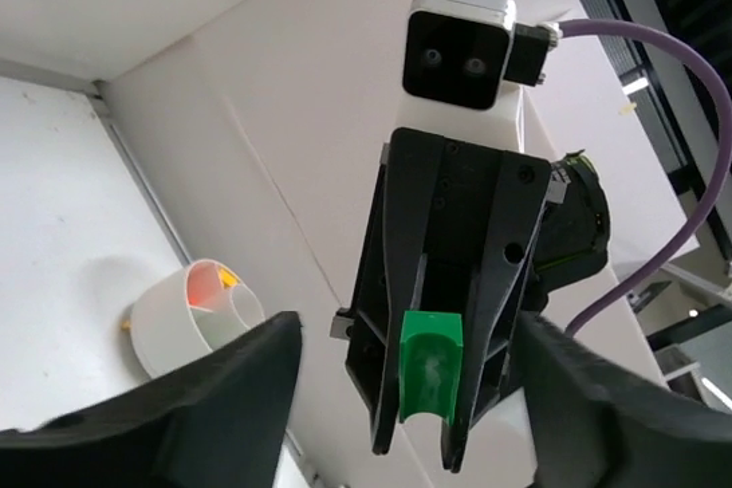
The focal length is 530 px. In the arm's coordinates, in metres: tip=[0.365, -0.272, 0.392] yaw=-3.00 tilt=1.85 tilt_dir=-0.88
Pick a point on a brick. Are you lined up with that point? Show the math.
Brick: at (429, 365)
Where the gripper would land if it went straight down: (405, 322)
Offset right in the image: about 0.011 m
Offset up in the image: about -0.010 m
Image right, in the arm's axes = (cos(yaw), sin(yaw)) = (cos(-3.00), sin(-3.00)) = (-0.990, -0.141)
Image up, in the arm's axes = (-sin(yaw), cos(yaw)) = (0.141, -0.990)
Move = offset right * image right + offset up * image up = 0.011 * (-0.990, -0.141) + (-0.010) * (0.141, -0.990) = (-0.012, 0.008) m
Target = tip + move = (0.365, -0.272) + (-0.012, 0.008) = (0.353, -0.264) m
Distance to move = sqrt((-0.012)^2 + 0.008^2) = 0.014 m
Lined up (within 0.02 m)? 0.014 < 0.02, so yes
